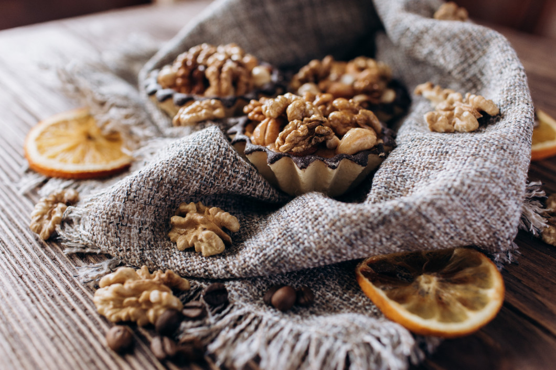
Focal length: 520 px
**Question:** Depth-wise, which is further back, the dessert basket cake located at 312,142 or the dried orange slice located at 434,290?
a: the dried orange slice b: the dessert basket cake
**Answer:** b

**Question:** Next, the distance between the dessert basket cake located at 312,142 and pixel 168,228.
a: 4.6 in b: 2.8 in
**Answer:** b

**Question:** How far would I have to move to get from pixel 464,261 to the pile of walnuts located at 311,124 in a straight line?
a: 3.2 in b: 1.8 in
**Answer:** a

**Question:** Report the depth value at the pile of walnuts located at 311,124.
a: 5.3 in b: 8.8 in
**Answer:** b

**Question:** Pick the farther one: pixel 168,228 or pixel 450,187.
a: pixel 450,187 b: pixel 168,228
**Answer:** b

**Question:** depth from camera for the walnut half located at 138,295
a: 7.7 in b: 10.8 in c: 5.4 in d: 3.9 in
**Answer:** a

